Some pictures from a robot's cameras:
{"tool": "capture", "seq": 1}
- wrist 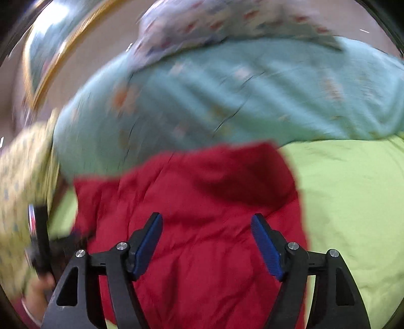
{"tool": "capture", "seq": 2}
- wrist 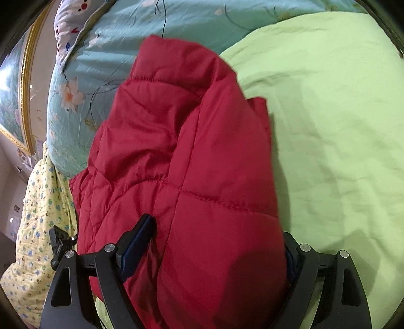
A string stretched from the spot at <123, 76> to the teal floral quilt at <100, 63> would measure 2.7 inches.
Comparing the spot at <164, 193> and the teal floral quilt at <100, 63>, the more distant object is the teal floral quilt at <100, 63>.
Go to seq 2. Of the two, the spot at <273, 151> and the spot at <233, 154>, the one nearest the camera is the spot at <233, 154>.
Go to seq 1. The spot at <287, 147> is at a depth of 12.6 inches.
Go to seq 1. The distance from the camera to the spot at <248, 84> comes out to 11.4 inches.
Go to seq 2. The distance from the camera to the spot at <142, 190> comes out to 4.7 inches.
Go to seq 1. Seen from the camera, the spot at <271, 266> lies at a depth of 2.7 inches.
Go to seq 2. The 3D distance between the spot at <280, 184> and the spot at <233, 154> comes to 2.0 inches.
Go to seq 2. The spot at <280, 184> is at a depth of 4.4 inches.
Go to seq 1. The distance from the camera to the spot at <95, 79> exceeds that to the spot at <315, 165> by 2.4 inches.
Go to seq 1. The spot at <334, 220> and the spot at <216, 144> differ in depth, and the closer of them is the spot at <334, 220>.
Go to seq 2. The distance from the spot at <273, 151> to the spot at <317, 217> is 2.7 inches.
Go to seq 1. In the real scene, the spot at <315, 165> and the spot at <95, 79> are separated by 24.9 inches, point to point.
